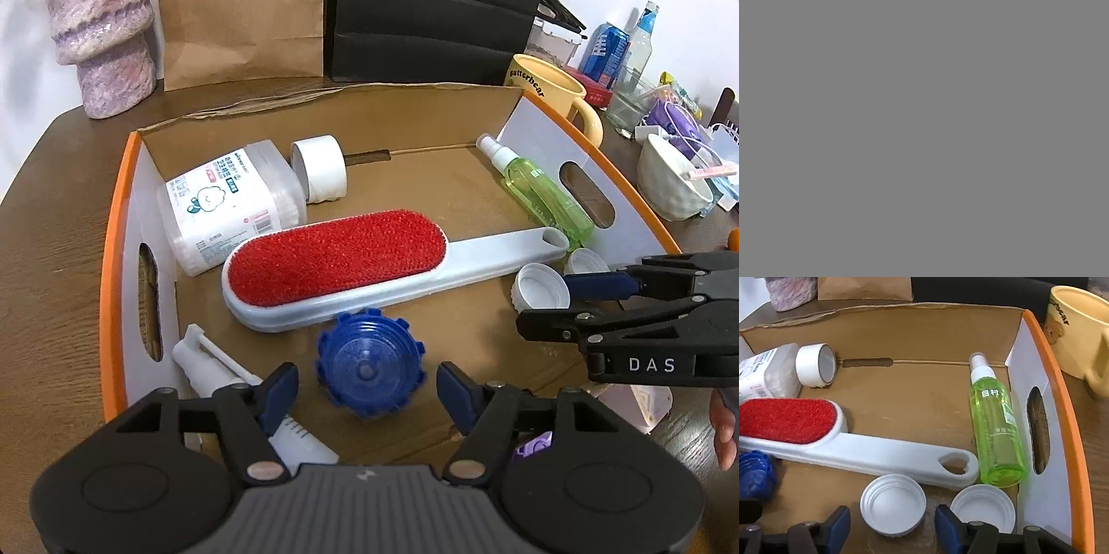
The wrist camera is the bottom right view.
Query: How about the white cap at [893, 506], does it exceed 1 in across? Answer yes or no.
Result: Yes
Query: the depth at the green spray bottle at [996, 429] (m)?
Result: 0.170 m.
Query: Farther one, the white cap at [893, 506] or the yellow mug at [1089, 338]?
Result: Looks like the yellow mug.
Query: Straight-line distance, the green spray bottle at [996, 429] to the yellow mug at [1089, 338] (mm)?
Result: Somewhere around 149 mm.
